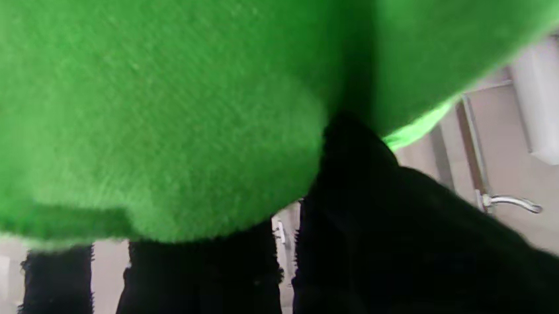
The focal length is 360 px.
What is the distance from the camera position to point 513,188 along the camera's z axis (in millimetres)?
507

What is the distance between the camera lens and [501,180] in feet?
1.667

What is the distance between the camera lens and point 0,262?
0.451 meters

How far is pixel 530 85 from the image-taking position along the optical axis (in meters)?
0.504

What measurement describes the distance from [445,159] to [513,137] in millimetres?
86

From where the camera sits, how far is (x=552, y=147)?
1.650 ft

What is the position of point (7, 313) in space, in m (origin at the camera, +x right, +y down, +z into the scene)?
(-0.365, 0.211, 0.440)

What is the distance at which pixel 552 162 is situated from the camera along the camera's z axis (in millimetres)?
505

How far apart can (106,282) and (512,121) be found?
0.587 meters

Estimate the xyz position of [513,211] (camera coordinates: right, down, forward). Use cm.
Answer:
(29.9, 7.1, 50.6)

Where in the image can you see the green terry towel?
(137, 80)

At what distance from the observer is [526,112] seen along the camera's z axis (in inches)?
19.89

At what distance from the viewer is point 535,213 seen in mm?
506
